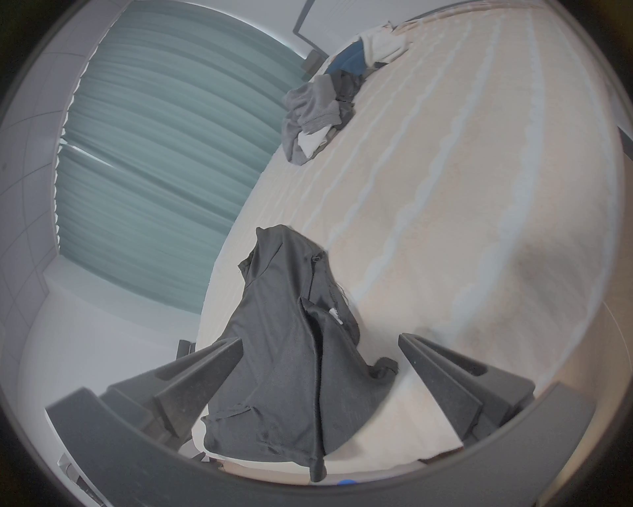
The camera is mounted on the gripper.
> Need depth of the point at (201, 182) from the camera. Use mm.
about 1320 mm
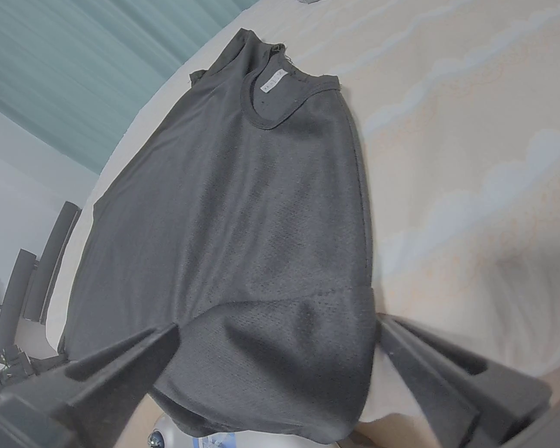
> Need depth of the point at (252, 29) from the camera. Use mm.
about 454 mm
